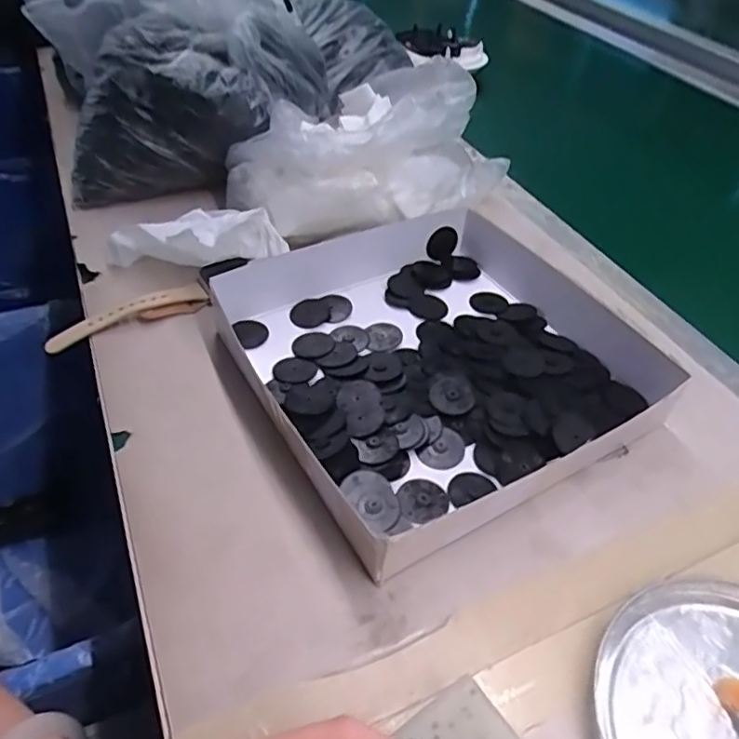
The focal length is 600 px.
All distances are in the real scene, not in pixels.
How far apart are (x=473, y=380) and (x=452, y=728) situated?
0.192 metres

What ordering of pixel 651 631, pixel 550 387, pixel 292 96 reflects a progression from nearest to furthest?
pixel 651 631, pixel 550 387, pixel 292 96

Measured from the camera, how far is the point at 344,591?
27.7 cm

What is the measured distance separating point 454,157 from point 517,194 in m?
0.100

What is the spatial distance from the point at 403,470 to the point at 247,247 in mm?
191

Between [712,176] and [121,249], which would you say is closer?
[121,249]

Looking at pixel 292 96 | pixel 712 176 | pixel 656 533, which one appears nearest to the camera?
pixel 656 533

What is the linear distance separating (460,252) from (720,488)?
0.787 ft

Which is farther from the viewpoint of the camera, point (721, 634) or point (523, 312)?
point (523, 312)

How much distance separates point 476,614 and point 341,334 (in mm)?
197

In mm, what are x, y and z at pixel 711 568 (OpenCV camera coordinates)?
(168, 97, 295)

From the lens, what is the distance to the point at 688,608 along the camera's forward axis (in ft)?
0.909

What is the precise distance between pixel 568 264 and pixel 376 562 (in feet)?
1.030

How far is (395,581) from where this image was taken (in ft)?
0.923

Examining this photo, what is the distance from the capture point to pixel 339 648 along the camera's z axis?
0.853 feet

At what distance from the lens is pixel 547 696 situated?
250mm

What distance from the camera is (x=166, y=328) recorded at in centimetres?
39.7

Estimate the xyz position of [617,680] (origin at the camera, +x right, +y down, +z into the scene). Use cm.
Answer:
(10.5, 13.2, 25.4)

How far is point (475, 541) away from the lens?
296 mm

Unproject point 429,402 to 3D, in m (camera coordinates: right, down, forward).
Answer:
(0.035, 0.019, 0.352)

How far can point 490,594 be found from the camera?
0.909ft

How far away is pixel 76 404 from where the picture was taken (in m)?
0.681

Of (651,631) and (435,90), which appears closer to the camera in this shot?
(651,631)
